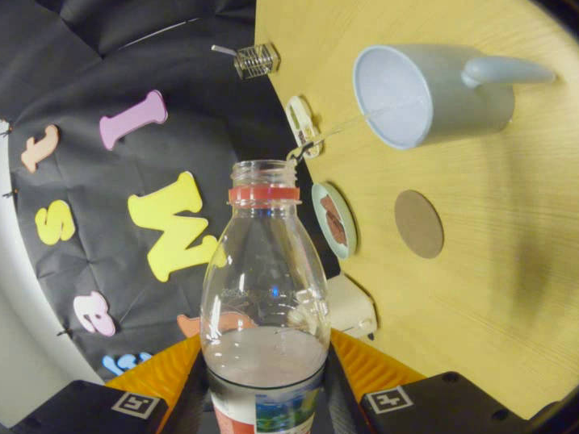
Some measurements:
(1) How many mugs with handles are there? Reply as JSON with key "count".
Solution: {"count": 1}
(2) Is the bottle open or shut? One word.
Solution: Open
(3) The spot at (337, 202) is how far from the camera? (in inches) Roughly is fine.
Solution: 21
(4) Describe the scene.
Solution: A gripper with orange fingers holds a clear plastic bottle, with a thin stream running between its mouth and a light blue-grey mug. The mug stands on a pale wooden table with a round brown disc, a dish and a few other small items. Behind the table is a black cloth with colourful letters on it.
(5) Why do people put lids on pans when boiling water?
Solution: To trap heat and boil faster
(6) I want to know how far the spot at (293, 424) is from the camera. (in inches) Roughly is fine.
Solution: 4
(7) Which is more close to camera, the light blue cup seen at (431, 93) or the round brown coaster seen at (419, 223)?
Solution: light blue cup
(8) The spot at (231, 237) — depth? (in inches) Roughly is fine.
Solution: 4
